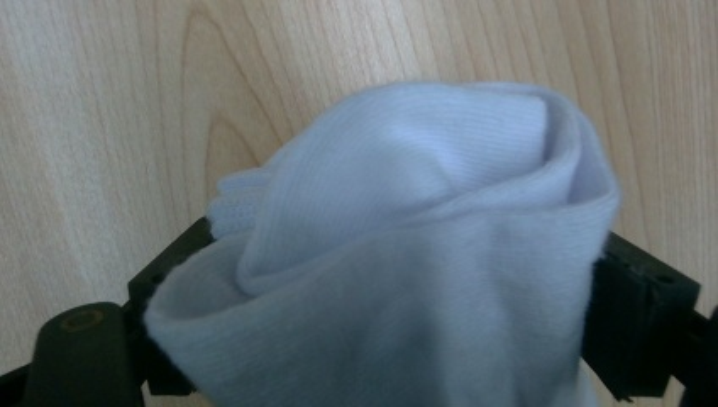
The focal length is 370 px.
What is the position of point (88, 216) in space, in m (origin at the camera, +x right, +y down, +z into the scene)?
(-0.076, 0.004, 0.103)

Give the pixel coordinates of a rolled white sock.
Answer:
[424, 221]

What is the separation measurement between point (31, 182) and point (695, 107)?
20.4 centimetres

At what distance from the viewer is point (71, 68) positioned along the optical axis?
0.322ft

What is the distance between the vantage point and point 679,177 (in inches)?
4.86

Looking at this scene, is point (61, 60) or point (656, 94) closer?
point (61, 60)

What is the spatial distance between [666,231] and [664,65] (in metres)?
0.055

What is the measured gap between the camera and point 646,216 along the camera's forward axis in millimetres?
124

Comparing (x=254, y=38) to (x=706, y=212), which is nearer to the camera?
(x=254, y=38)

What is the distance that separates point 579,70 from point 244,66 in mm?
102

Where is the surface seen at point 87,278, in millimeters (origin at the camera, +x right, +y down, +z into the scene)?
(-78, 22, 105)

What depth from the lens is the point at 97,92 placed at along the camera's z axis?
10.0 cm

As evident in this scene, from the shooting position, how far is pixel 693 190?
125 millimetres

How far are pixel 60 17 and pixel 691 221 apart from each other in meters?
0.204

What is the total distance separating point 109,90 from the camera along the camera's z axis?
3.93 inches

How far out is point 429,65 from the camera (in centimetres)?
10.9

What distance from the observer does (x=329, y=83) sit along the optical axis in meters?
0.106
